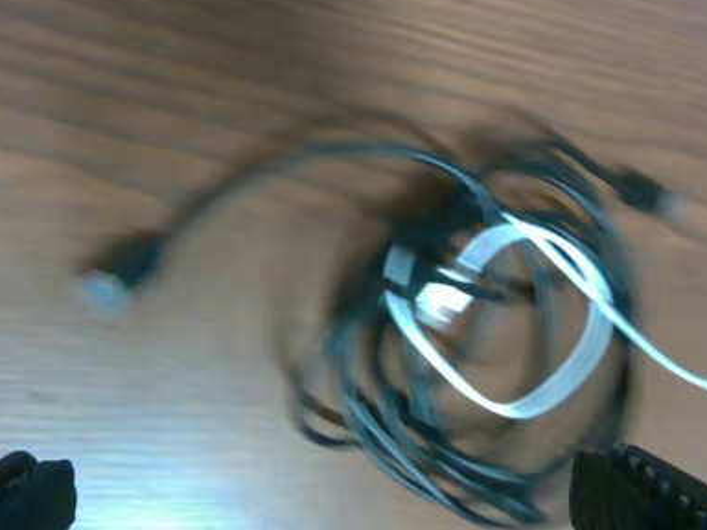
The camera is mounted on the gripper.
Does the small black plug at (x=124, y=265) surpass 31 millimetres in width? nope
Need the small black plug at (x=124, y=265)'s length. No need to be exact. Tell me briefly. Roughly 34 millimetres at its longest.
